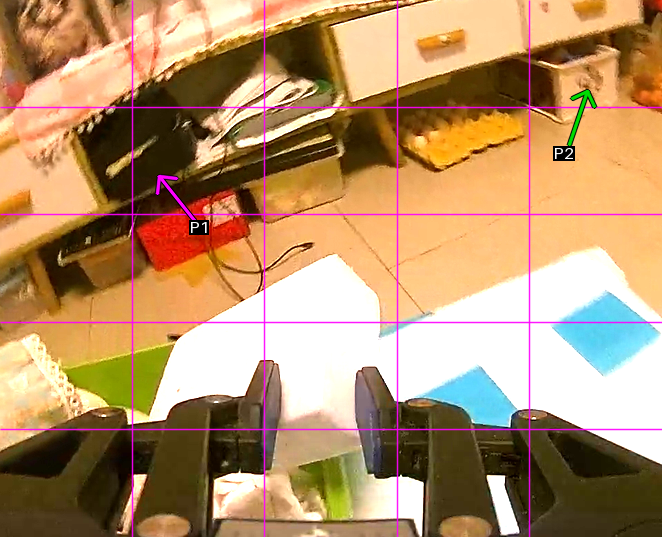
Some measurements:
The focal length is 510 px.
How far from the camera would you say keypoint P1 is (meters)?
0.962
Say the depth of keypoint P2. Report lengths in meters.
1.200
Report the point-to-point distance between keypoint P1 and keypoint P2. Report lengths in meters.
1.099
